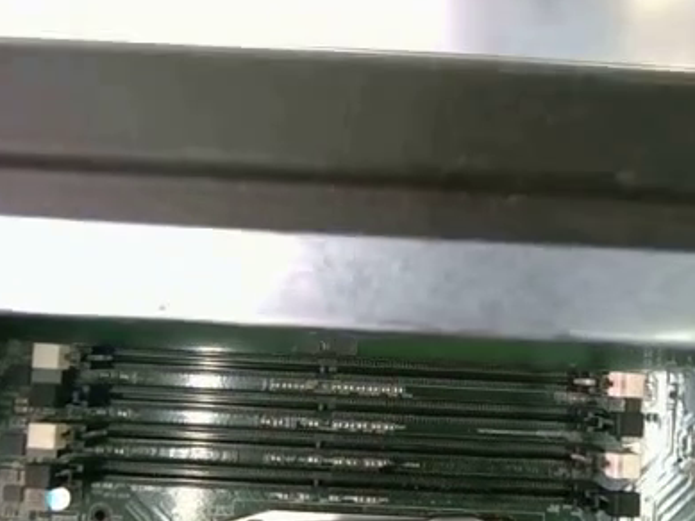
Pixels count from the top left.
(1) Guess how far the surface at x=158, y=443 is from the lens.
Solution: 7.7 inches from the camera.
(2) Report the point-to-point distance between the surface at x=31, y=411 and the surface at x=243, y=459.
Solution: Close to 2.2 inches.
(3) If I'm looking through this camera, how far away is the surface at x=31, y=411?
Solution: Somewhere near 7.4 inches.
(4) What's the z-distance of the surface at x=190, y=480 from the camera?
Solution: Roughly 7.6 inches.
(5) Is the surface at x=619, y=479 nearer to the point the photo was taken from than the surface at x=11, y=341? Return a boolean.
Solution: true
